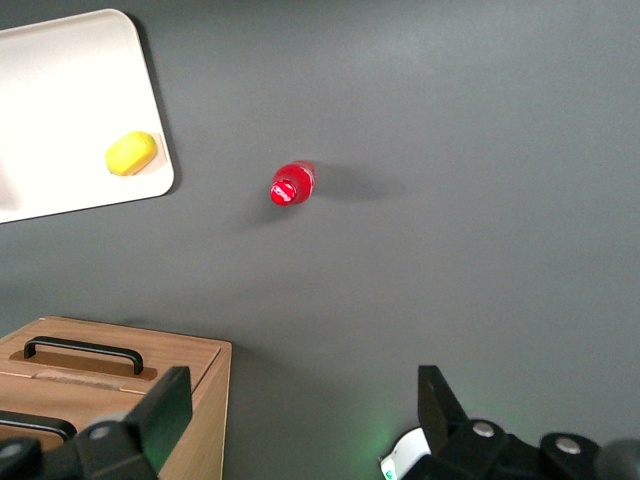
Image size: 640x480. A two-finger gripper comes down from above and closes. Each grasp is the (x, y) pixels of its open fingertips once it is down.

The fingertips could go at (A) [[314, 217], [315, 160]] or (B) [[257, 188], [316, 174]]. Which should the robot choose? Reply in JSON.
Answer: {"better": "B", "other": "misses"}

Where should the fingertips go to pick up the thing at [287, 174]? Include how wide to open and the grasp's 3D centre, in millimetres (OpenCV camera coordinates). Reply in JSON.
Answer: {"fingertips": [[265, 183], [313, 187]], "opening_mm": 56, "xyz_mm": [-41, -64, 445]}

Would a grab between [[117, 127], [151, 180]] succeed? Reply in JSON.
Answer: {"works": true}

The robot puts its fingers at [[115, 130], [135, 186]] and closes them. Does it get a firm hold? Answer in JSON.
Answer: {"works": true}

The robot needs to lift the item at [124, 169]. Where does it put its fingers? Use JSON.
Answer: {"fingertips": [[119, 135], [149, 172]]}

